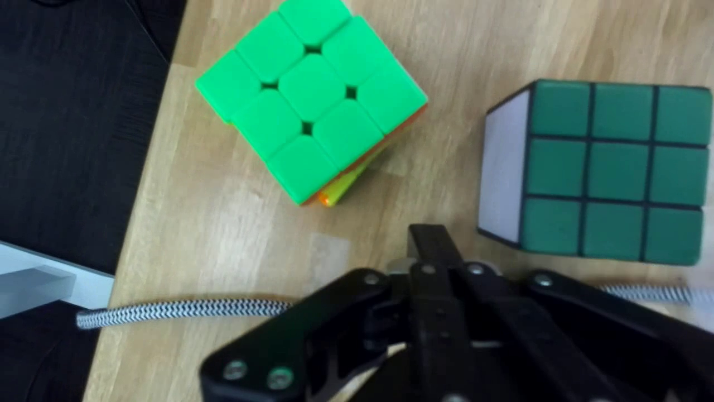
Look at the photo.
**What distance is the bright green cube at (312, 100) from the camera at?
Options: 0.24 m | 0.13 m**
0.13 m

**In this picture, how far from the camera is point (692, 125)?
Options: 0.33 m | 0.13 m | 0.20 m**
0.13 m

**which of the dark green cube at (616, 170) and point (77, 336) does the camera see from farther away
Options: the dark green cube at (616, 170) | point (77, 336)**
point (77, 336)

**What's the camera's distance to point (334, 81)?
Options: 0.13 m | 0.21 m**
0.13 m

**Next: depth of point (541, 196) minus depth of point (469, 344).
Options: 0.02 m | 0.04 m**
0.04 m

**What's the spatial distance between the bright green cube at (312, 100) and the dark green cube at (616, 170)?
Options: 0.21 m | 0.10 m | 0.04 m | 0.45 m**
0.10 m

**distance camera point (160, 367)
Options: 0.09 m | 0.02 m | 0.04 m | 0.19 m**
0.19 m

